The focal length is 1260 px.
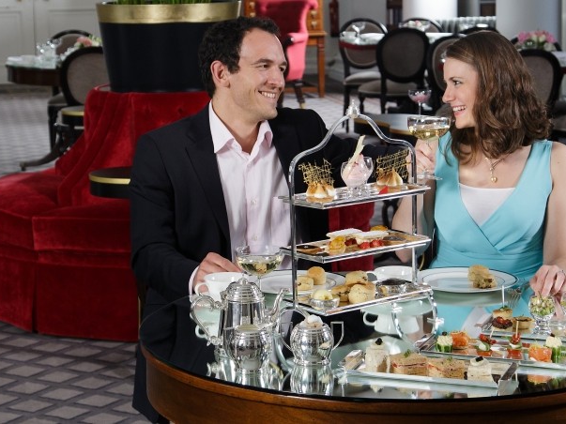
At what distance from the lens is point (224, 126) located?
3.09 metres

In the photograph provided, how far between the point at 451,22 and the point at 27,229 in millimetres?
9207

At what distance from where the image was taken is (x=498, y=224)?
10.0 feet

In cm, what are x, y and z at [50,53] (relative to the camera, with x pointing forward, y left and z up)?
(1013, 188, 127)

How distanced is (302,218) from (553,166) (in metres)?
0.62

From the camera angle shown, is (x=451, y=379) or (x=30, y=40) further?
(x=30, y=40)

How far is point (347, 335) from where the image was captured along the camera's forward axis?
2334 millimetres

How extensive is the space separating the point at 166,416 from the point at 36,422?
5.94ft

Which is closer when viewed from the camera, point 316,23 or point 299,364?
point 299,364

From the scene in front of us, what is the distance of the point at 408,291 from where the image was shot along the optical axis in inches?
96.0

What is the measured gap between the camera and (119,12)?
15.0 feet

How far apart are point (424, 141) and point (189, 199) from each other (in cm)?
67

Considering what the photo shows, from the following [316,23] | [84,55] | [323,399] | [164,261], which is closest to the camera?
[323,399]

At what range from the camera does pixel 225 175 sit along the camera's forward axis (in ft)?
10.1

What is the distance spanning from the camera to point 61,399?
4.19 meters

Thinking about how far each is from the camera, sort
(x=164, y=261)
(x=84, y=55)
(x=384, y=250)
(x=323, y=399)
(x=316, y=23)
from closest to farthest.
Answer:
(x=323, y=399), (x=384, y=250), (x=164, y=261), (x=84, y=55), (x=316, y=23)

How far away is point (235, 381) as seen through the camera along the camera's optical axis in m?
2.08

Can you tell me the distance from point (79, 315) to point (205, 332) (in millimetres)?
2656

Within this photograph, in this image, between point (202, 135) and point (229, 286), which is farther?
point (202, 135)

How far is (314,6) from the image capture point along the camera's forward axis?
45.9 feet

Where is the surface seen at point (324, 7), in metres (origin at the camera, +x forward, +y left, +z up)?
(17.59, -0.58, 2.85)

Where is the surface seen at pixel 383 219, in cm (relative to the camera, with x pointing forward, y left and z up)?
(690, -55, -4)

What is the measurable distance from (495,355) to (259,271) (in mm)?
484
